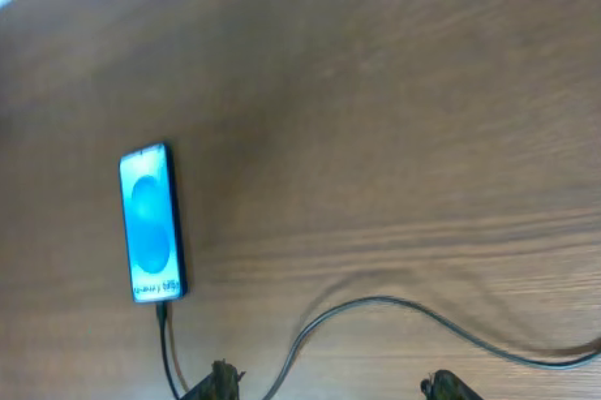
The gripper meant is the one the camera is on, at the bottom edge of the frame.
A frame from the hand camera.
[INFO] depth reading for the phone at [146, 167]: 17.3 inches
[INFO] the phone at [146, 167] L-R distance from jaws: Left 8.0 inches
